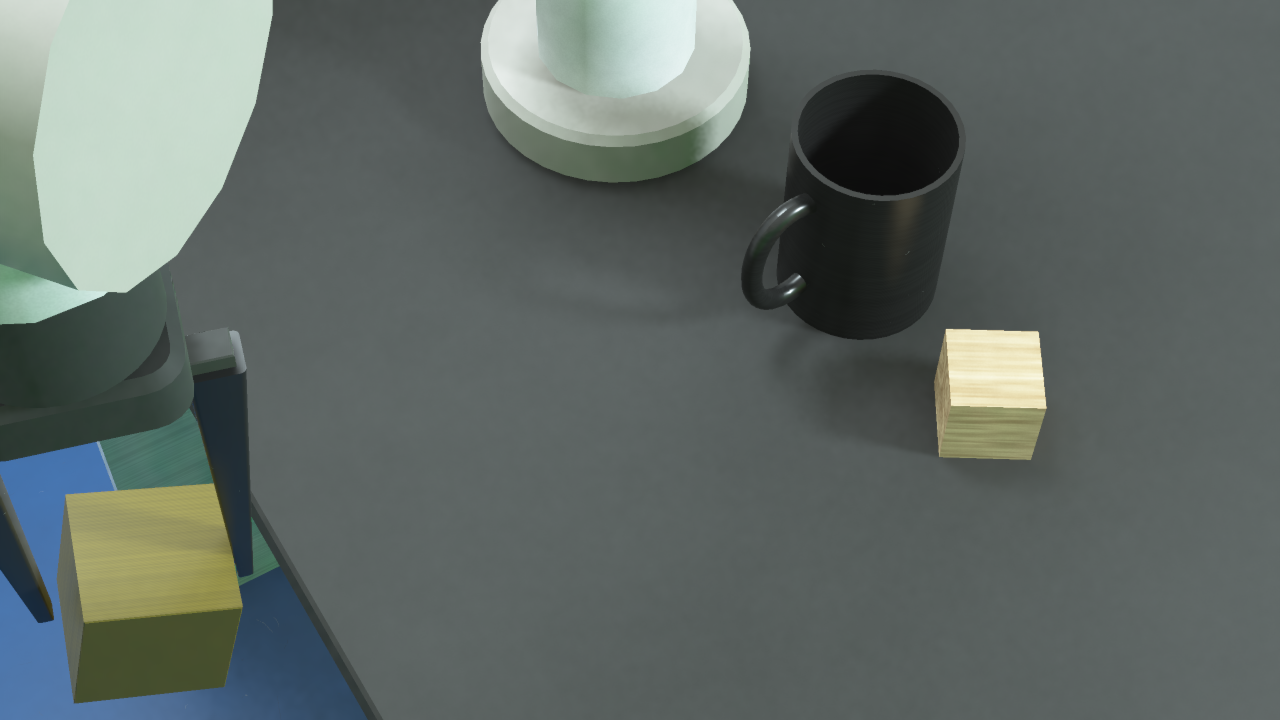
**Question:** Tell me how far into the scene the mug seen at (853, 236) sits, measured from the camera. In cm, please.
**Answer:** Roughly 93 cm

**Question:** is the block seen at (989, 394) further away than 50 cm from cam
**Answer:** Yes

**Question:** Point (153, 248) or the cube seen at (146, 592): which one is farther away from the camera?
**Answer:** The cube seen at (146, 592)

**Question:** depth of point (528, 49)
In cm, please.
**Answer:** Roughly 106 cm

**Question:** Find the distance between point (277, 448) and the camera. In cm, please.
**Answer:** Roughly 96 cm

